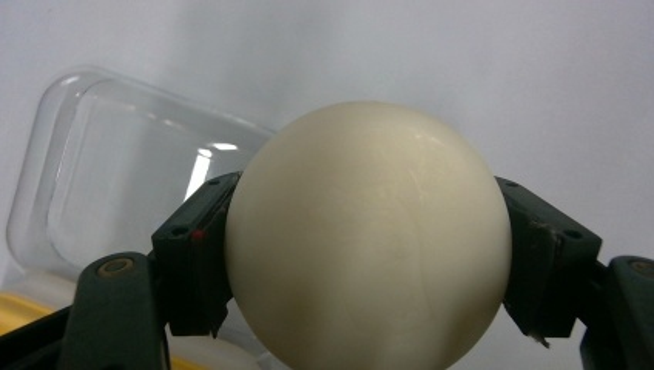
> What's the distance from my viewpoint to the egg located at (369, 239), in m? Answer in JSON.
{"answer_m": 0.069}
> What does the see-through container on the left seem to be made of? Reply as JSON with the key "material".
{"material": "plastic"}
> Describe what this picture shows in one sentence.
A dark gripper holds a smooth, rounded, cream-colored object that looks like an egg above a white surface, with a clear container and part of a yellow and whitish object at the left.
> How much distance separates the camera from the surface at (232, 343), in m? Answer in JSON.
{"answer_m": 0.159}
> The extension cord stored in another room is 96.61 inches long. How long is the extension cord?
The extension cord is 96.61 inches long.
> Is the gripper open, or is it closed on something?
Closed on an object
